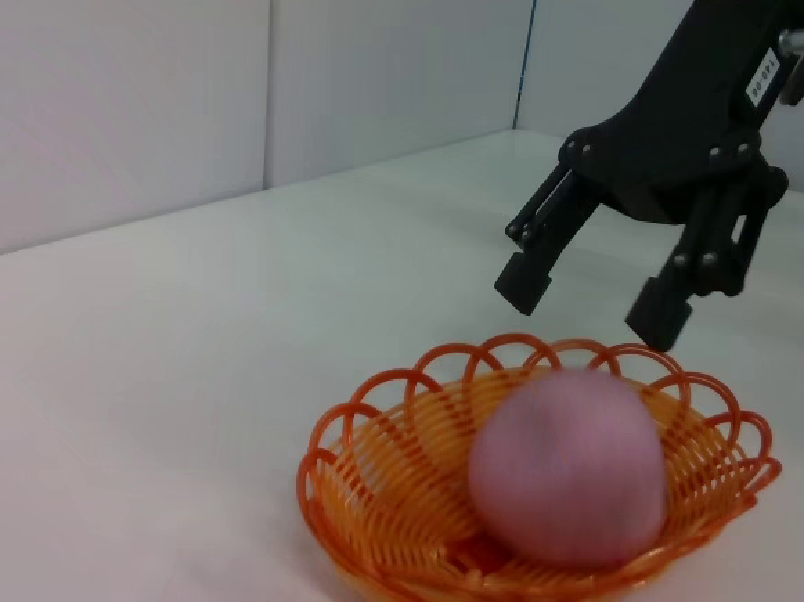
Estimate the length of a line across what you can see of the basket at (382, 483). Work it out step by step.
Actual size ≈ 14.8 cm
Edges: (300, 467), (779, 467)
Size in pixels = 779 − 300 = 479 px
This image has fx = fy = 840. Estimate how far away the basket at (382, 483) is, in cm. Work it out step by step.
Depth = focal length × actual size ÷ size in pixels = 840 × 14.8 ÷ 479 = 26.0 cm
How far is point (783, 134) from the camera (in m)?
0.759
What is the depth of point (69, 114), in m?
0.449
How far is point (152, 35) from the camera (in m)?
0.474
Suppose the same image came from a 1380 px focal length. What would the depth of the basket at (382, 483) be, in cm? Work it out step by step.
Depth = focal length × actual size ÷ size in pixels = 1380 × 14.8 ÷ 479 = 42.6 cm
